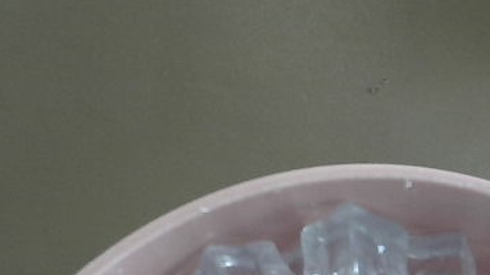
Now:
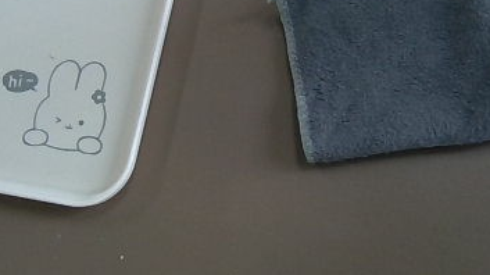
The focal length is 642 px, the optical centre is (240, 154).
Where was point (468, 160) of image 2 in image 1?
out of view
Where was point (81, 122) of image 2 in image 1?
out of view
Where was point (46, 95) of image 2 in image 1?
out of view
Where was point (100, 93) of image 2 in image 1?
out of view
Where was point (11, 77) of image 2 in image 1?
out of view
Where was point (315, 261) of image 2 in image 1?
out of view
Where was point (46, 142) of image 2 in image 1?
out of view
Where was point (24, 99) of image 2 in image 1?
out of view
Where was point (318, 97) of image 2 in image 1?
out of view
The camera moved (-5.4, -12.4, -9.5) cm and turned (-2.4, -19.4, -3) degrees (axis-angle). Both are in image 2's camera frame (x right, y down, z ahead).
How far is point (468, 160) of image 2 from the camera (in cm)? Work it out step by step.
Same point in image 1: out of view, so can't triangulate
Depth: about 36.0 cm
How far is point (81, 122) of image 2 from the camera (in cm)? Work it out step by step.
Same point in image 1: out of view, so can't triangulate
Depth: about 42.6 cm
